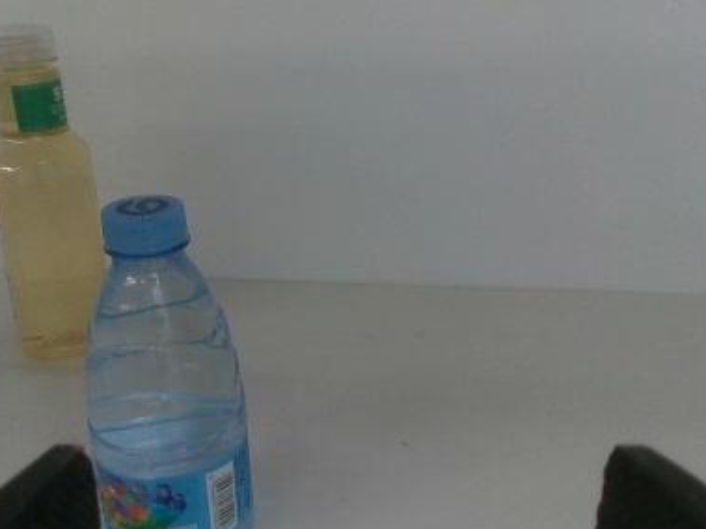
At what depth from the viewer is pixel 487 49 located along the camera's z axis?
58.3cm

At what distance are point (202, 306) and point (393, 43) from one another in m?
0.33

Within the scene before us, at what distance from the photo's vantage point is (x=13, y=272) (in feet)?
1.72

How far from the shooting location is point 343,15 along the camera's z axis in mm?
583

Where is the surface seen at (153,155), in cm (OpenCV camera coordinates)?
(-15.2, -8.3, 63.8)

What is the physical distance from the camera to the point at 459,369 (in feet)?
1.75

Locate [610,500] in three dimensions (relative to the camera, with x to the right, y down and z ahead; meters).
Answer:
(0.034, 0.031, 0.115)

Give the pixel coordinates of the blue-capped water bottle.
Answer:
(166,405)

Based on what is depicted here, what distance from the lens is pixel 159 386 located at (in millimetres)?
316

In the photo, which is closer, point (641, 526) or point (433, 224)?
point (641, 526)

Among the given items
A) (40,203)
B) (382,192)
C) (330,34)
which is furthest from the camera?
(382,192)

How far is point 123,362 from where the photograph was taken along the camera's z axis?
0.31 metres

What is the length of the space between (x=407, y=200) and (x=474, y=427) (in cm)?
21.4

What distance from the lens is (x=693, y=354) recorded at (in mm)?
552

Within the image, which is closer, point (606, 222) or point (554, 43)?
point (554, 43)

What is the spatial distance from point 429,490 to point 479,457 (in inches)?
1.61

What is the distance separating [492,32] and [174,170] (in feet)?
0.83

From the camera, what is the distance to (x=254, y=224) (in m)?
0.65
